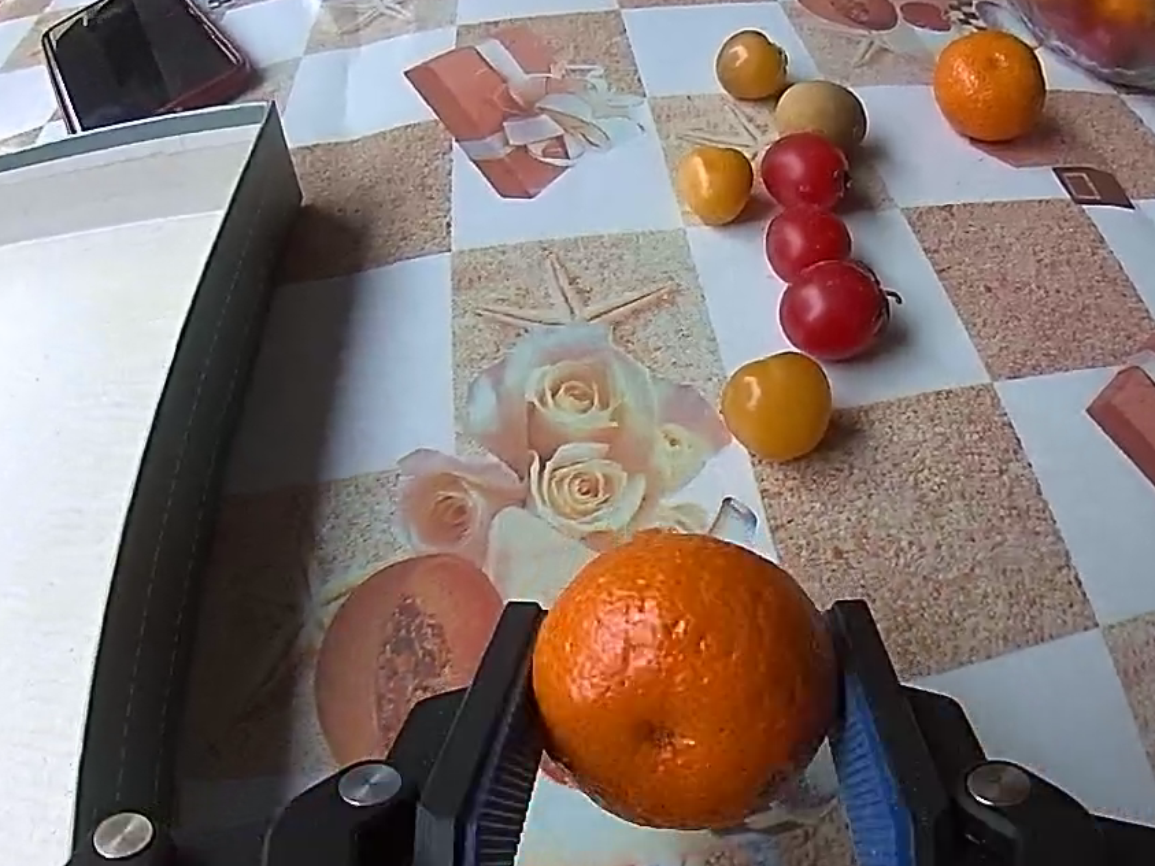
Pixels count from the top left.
Robot gripper fingers open to 8 centimeters: is the orange near (681, 659) too wide to fit between them? (yes/no)
Answer:
no
In the photo, is the phone near (141, 54) right or left of the orange near (681, 659)?
Answer:
left
To get to the phone near (141, 54), which way along the depth axis does the orange near (681, 659) move, closer to the camera or farther from it?
Answer:
farther
On screen, must the phone near (141, 54) move down or up to reach the orange near (681, 659)?
Answer:
down
